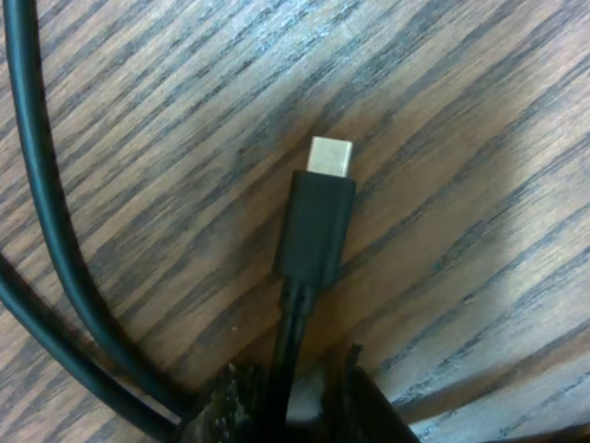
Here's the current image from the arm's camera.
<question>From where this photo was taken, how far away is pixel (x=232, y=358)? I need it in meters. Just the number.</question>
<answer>0.097</answer>
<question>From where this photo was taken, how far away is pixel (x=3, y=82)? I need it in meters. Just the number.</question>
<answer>0.090</answer>
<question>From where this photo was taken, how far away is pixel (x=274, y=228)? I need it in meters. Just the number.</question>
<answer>0.091</answer>
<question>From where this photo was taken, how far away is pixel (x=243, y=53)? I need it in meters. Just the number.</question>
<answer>0.085</answer>
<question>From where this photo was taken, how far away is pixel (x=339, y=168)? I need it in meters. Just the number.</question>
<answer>0.083</answer>
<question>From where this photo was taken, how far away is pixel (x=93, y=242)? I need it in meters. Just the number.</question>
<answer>0.095</answer>
